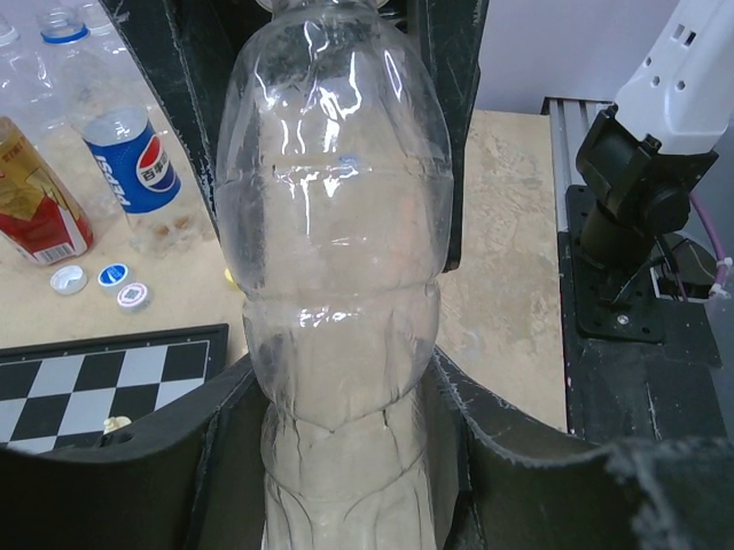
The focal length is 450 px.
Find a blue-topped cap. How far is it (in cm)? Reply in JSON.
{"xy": [62, 25], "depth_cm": 32.2}
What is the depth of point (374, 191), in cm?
9.1
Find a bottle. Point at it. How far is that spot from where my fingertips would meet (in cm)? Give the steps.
Where the fingertips would meet: pixel (349, 352), depth ≈ 14.8 cm
Bottle: pixel (335, 182), depth ≈ 8.9 cm
Ahead = object depth - fingertip depth = 8.9 - 14.8 = -5.9 cm
Right of the fingertips ≈ 0.0 cm
Down from the fingertips ≈ -4.4 cm
Distance = √(ahead² + right² + down²) = √((-5.9)² + 0.0² + (-4.4)²) = 7.4 cm
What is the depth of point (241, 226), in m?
0.098
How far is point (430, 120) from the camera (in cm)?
10.1
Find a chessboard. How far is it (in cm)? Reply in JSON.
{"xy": [62, 389], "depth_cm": 36.0}
